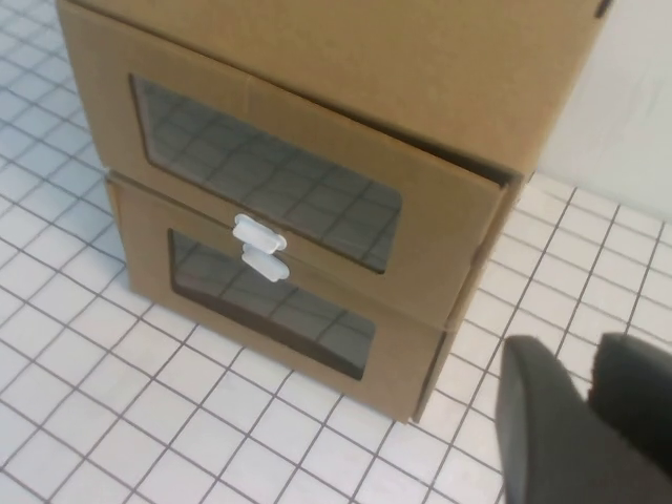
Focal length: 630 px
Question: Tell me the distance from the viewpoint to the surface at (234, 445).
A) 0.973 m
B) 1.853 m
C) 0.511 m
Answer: C) 0.511 m

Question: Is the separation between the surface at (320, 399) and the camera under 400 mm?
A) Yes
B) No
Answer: B) No

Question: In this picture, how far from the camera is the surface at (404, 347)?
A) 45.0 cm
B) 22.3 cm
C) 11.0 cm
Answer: A) 45.0 cm

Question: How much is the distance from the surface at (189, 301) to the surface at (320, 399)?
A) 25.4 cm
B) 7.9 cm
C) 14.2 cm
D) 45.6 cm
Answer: C) 14.2 cm

